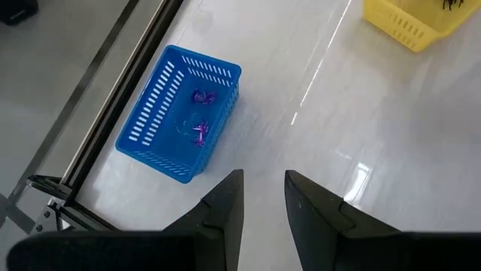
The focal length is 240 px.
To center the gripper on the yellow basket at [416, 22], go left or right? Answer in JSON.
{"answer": "right"}
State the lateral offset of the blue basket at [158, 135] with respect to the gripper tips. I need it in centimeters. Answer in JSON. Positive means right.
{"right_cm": -13.2}
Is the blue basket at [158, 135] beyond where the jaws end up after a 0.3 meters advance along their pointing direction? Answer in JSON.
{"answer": false}
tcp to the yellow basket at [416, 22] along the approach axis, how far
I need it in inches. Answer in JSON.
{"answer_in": 7.6}
